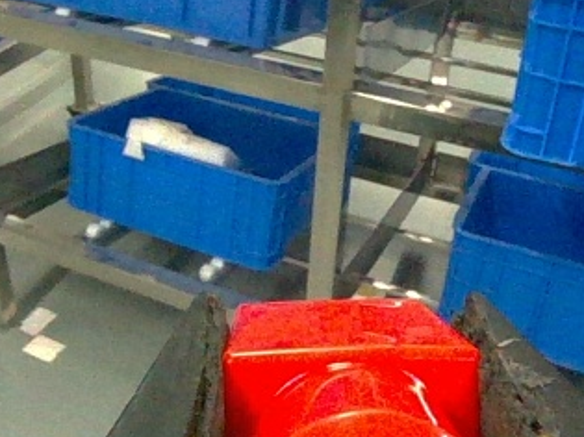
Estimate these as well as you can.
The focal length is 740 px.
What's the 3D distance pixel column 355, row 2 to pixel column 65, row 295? 3.3 feet
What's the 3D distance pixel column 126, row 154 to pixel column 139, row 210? 0.3 feet
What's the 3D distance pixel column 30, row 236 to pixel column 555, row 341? 2.9 feet
